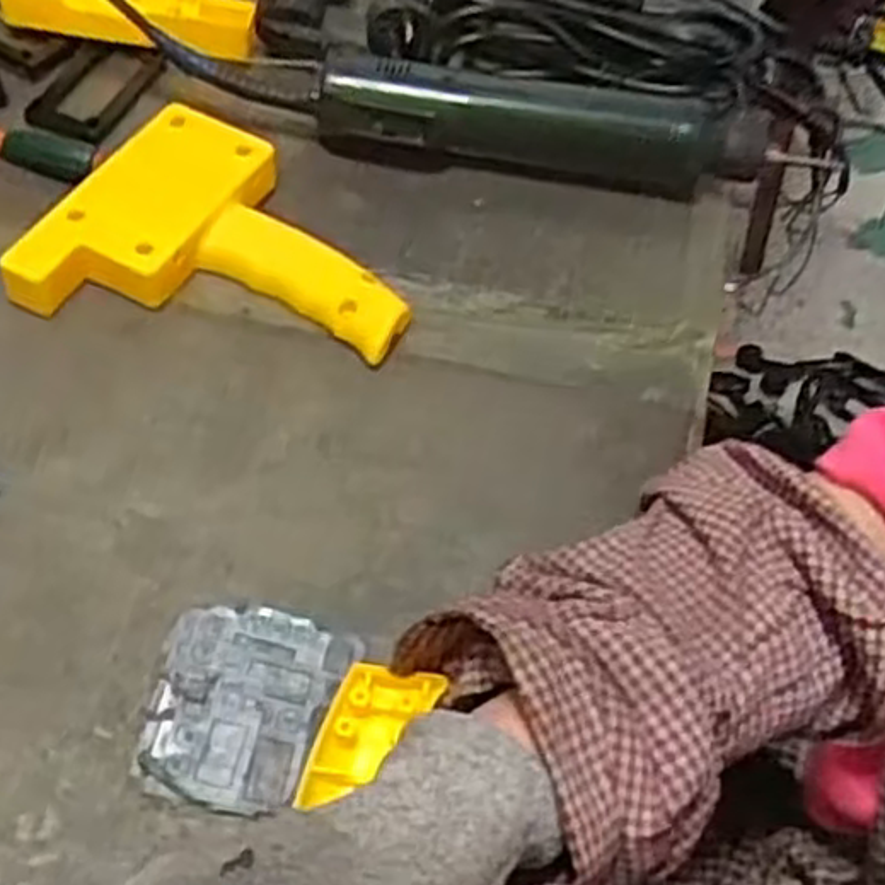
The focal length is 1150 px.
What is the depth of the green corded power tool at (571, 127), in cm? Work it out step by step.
Edge pixels: (318, 98), (766, 158)
Actual span across the line of sight ≈ 21.8 cm
Apparent span = √((766 - 318)² + (158 - 98)²) = 452 px
Depth = focal length × actual span / apparent span = 1150 × 21.8 / 452 = 55.5 cm
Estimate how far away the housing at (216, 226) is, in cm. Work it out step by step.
Edge pixels: (2, 254), (413, 316)
Actual span across the line of sight ≈ 18.7 cm
Apparent span = √((413 - 2)² + (316 - 254)²) = 416 px
Depth = focal length × actual span / apparent span = 1150 × 18.7 / 416 = 51.7 cm
